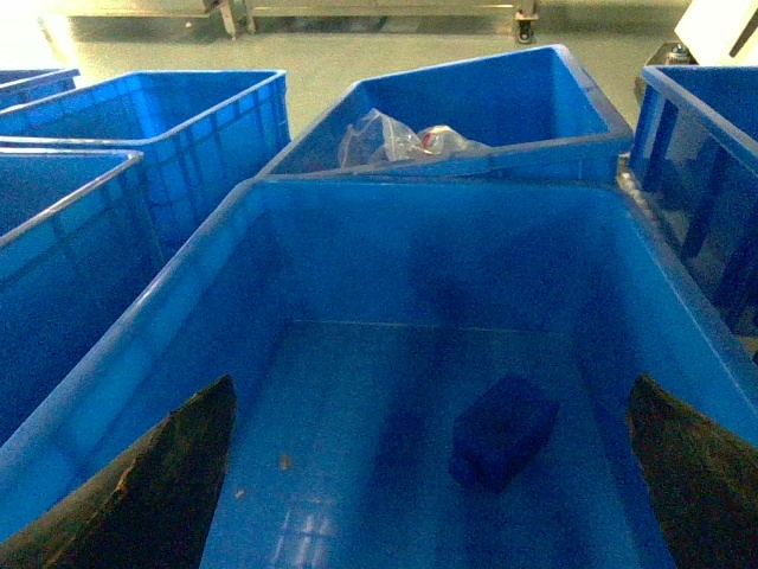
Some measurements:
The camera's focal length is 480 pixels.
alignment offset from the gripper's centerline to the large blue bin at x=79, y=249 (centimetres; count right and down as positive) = [-28.4, 11.2]
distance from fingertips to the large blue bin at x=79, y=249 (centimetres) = 43.8
